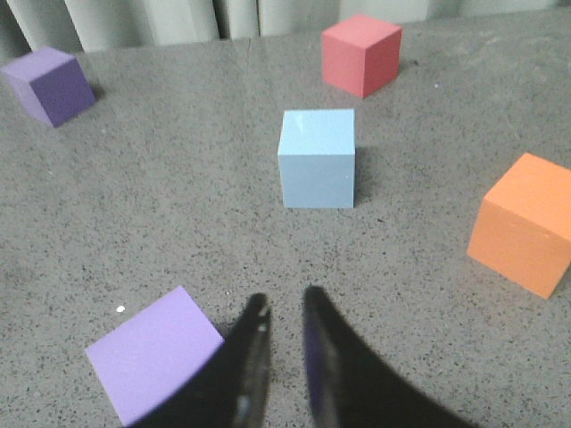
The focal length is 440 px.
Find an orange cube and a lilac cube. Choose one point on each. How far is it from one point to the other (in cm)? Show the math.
Orange cube: pixel (524, 223), depth ≈ 27.6 cm
Lilac cube: pixel (153, 352), depth ≈ 23.5 cm
Offset across the image ≈ 22.9 cm
Depth offset = 27.6 − 23.5 = 4.1 cm
Total distance = √(offset across the image² + depth offset²) = √(22.9² + 4.1²) = 23.3 cm
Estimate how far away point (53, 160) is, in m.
0.456
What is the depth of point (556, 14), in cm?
58.0
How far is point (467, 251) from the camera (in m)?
0.329
